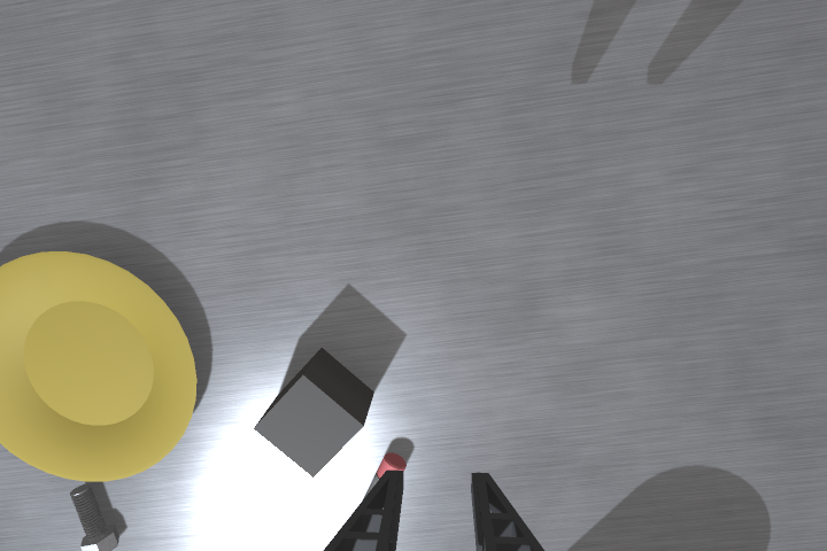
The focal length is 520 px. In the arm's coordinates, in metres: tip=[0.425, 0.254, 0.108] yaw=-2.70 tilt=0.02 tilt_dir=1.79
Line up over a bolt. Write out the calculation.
Bolt: at (93, 521)
Going straight down, the gripper lands at: (440, 348)
Error right in the image ≈ -0.218 m
Error up in the image ≈ -0.117 m
Image right, in the arm's axes = (cos(yaw), sin(yaw)) = (cos(-2.70), sin(-2.70)) = (-0.904, -0.427)
Image up, in the arm's axes = (-sin(yaw), cos(yaw)) = (0.427, -0.904)
Move = error right * image right + error up * image up = -0.218 * (-0.904, -0.427) + (-0.117) * (0.427, -0.904) = (0.147, 0.199) m
Goal = tip + move = (0.425, 0.254) + (0.147, 0.199) = (0.572, 0.453) m
Length of the move = sqrt(0.147^2 + 0.199^2) = 0.247 m
Lined up already (within 0.02 m)? 0.247 >= 0.02, so no
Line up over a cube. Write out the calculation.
Cube: at (316, 412)
Going straight down, the gripper lands at: (440, 348)
Error right in the image ≈ -0.065 m
Error up in the image ≈ -0.022 m
Image right, in the arm's axes = (cos(yaw), sin(yaw)) = (cos(-2.70), sin(-2.70)) = (-0.904, -0.427)
Image up, in the arm's axes = (-sin(yaw), cos(yaw)) = (0.427, -0.904)
Move = error right * image right + error up * image up = -0.065 * (-0.904, -0.427) + (-0.022) * (0.427, -0.904) = (0.049, 0.048) m
Goal = tip + move = (0.425, 0.254) + (0.049, 0.048) = (0.474, 0.302) m
Length of the move = sqrt(0.049^2 + 0.048^2) = 0.069 m
Lined up already (within 0.02 m)? 0.069 >= 0.02, so no
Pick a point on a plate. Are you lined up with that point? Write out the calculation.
Plate: at (76, 366)
Going straight down, the gripper lands at: (440, 348)
Error right in the image ≈ -0.222 m
Error up in the image ≈ -0.016 m
Image right, in the arm's axes = (cos(yaw), sin(yaw)) = (cos(-2.70), sin(-2.70)) = (-0.904, -0.427)
Image up, in the arm's axes = (-sin(yaw), cos(yaw)) = (0.427, -0.904)
Move = error right * image right + error up * image up = -0.222 * (-0.904, -0.427) + (-0.016) * (0.427, -0.904) = (0.194, 0.109) m
Goal = tip + move = (0.425, 0.254) + (0.194, 0.109) = (0.619, 0.363) m
Length of the move = sqrt(0.194^2 + 0.109^2) = 0.223 m
Lined up (within 0.02 m)? 0.223 >= 0.02, so no
